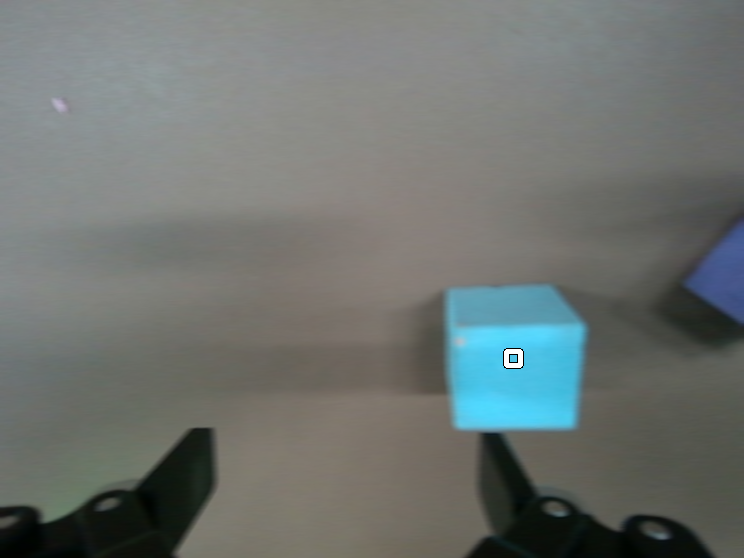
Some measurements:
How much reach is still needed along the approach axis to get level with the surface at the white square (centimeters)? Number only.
6
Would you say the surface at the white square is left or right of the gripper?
right
